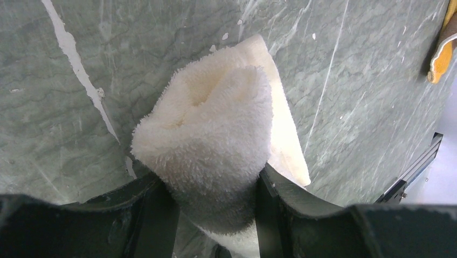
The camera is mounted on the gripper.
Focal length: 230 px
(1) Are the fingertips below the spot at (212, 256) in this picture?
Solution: No.
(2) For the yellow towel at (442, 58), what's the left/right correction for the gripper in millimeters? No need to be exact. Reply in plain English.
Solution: Taken left-right from the claw, the yellow towel at (442, 58) is located 310 mm right.
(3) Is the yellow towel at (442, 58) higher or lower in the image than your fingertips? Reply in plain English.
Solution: The yellow towel at (442, 58) is higher in the image.
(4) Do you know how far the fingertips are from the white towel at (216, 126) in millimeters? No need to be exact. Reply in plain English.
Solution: The white towel at (216, 126) is located 56 mm from the end effector's fingertips.
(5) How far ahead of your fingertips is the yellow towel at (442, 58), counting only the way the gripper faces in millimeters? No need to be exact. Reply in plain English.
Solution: The approach depth from the fingertips to the yellow towel at (442, 58) is about 209 mm.
